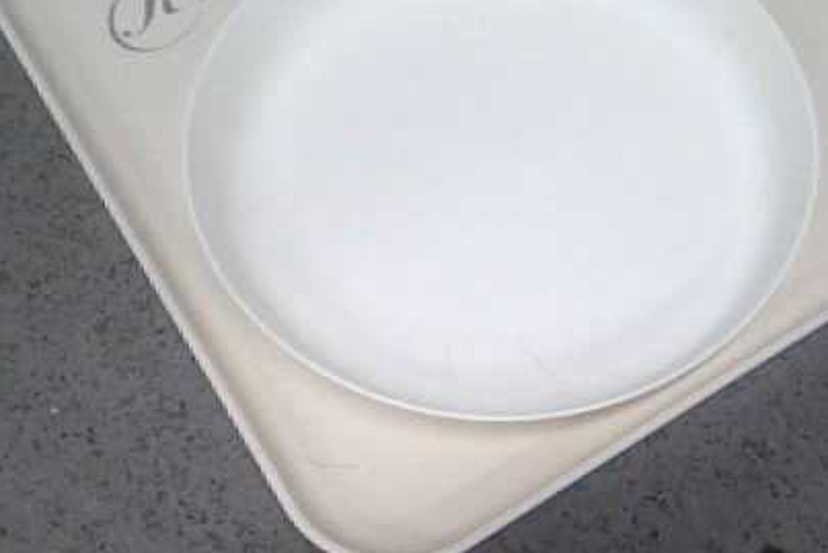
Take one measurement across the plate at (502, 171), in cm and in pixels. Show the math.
Physical size ~ 18.2 cm
Opposite edges: (190, 193), (814, 193)
Size in the image = 814 - 190 = 624 px
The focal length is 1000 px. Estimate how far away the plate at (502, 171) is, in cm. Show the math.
Depth = focal length * physical size / size in the image = 1000 * 18.2 / 624 = 29.2 cm
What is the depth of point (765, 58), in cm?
31.8
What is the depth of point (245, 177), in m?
0.306
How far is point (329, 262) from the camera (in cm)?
30.0
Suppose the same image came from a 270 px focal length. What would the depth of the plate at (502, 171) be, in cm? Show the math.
Depth = focal length * physical size / size in the image = 270 * 18.2 / 624 = 7.9 cm
